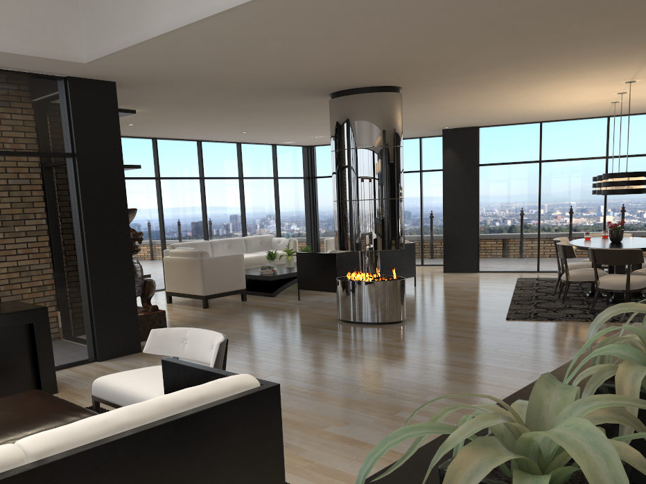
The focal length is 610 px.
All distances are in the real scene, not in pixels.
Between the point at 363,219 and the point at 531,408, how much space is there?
6.59 m

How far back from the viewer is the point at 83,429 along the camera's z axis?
195 centimetres

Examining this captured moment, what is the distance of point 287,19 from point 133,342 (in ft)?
12.0

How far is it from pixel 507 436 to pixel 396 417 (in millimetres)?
3599

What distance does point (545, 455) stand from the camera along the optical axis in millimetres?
627

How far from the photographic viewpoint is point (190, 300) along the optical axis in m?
9.82

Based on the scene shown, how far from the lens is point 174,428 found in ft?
6.97

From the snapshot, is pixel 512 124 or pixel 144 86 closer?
pixel 144 86

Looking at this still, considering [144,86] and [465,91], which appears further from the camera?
[465,91]

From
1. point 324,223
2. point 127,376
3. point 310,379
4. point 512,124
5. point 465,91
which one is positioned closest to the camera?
point 127,376

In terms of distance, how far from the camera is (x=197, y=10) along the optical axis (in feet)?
14.2

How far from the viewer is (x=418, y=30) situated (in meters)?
4.83

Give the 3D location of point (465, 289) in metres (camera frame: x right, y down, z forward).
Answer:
(2.28, 0.77, 9.77)

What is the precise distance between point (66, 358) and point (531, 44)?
5.15 m

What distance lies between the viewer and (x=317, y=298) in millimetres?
9489

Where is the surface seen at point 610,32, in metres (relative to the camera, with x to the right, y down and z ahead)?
(2.33, -1.68, 5.19)

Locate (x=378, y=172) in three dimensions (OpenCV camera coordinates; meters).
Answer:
(0.64, -0.79, 7.15)

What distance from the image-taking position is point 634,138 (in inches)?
427

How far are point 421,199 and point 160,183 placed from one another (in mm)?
5488

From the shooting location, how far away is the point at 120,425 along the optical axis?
2.03 m

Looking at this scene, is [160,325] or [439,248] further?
[439,248]

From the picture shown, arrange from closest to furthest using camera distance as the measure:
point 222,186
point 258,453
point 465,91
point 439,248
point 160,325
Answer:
1. point 258,453
2. point 160,325
3. point 465,91
4. point 222,186
5. point 439,248

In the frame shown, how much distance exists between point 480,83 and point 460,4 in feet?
10.2
